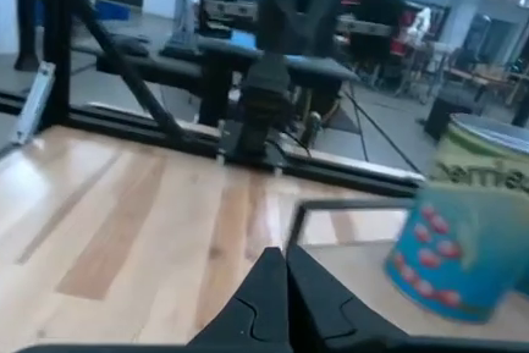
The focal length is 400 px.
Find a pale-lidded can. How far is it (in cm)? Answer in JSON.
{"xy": [508, 174], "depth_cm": 18.1}
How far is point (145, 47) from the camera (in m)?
1.227
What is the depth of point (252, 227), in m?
0.541
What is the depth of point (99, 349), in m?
0.035
